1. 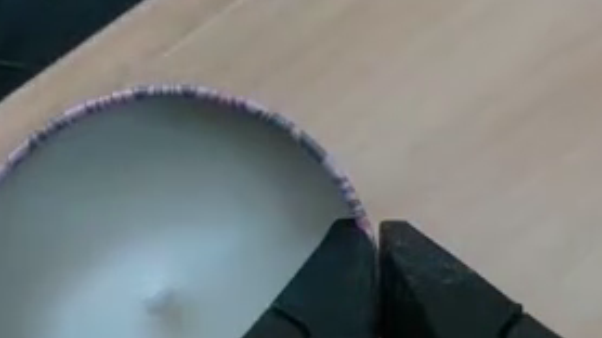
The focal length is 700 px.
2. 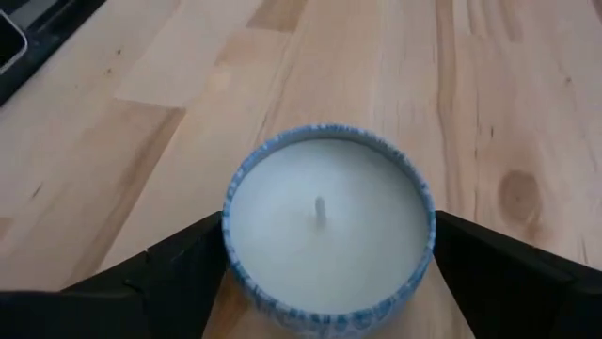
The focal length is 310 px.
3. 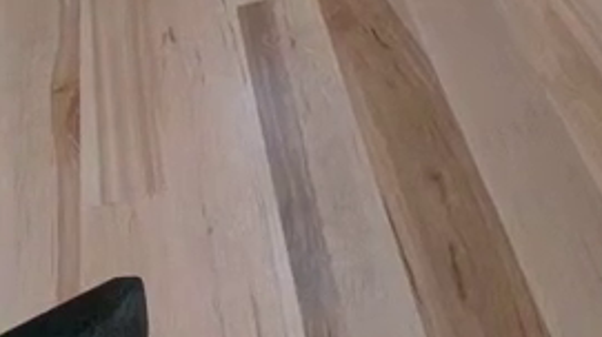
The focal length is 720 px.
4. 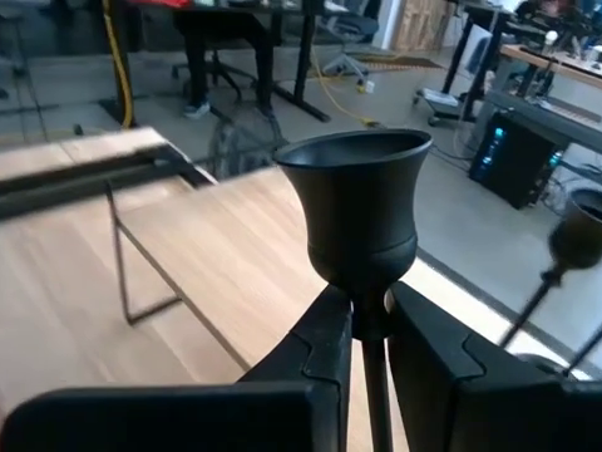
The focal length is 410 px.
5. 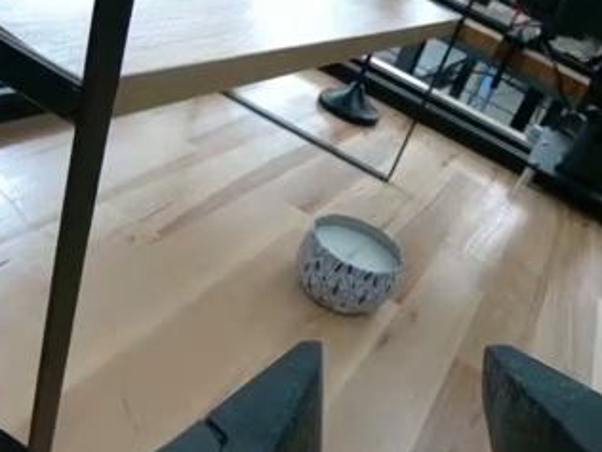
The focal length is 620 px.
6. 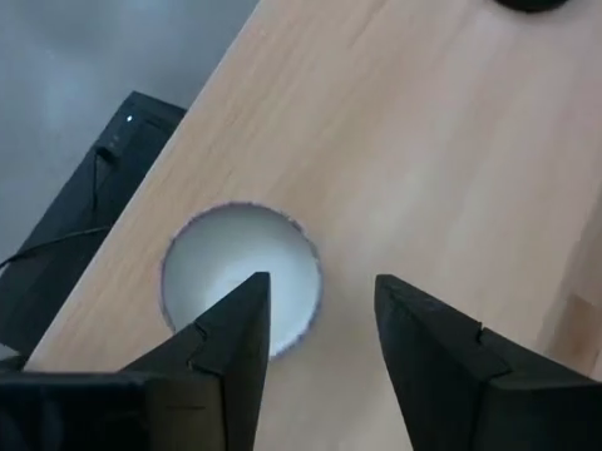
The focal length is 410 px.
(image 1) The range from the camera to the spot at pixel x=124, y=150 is 4.4 inches.
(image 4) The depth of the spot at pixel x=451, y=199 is 98.1 inches.
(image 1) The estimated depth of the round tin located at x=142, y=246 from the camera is 4.5 inches.
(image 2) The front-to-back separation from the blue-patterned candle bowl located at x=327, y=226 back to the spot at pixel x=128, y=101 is 2.6 inches.
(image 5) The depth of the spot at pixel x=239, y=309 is 13.1 inches.
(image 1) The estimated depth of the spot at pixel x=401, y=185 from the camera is 6.3 inches.
